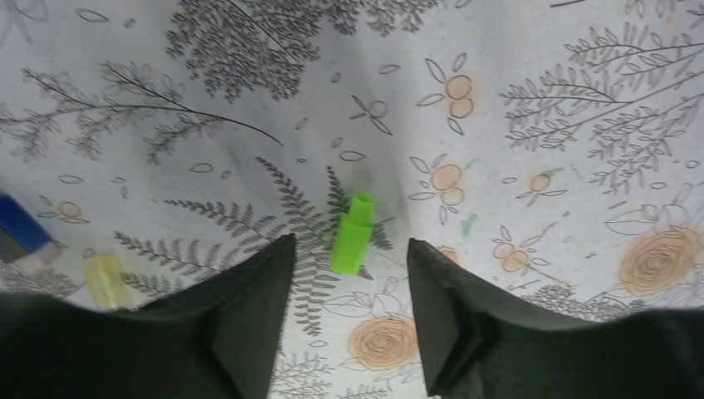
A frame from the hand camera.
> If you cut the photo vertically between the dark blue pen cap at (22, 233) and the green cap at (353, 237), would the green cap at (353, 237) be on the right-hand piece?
Yes.
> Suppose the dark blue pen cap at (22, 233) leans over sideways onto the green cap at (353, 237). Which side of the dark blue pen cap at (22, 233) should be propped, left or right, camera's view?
Right.
